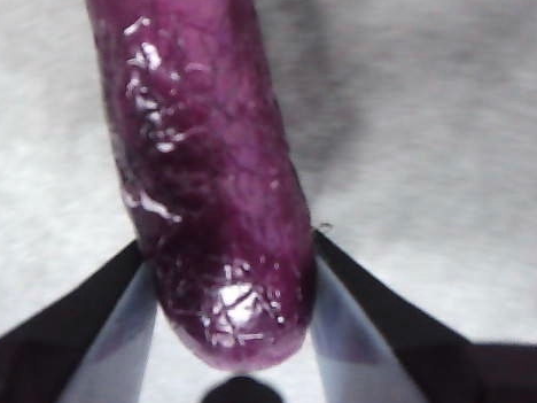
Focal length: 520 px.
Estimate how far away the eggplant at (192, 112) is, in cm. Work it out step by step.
True size ≈ 3.1 cm
Edges: (110, 131), (274, 94)
Size in pixels = √((274 − 110)² + (131 − 94)²) = 168 px
Distance from the camera = focal length × true size / size in pixels = 520 × 3.1 / 168 = 9.6 cm
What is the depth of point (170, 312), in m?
0.088
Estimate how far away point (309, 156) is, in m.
0.135
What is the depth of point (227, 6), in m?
0.090
